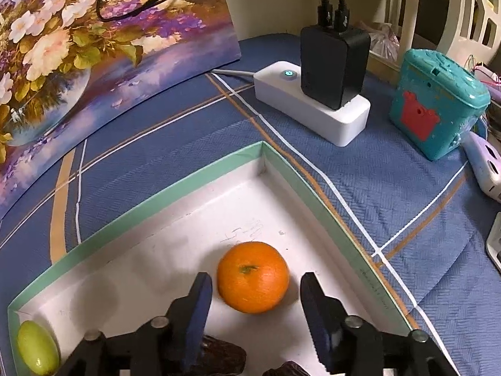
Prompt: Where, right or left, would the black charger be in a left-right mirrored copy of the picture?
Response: Left.

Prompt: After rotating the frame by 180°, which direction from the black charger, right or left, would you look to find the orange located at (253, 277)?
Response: Right.

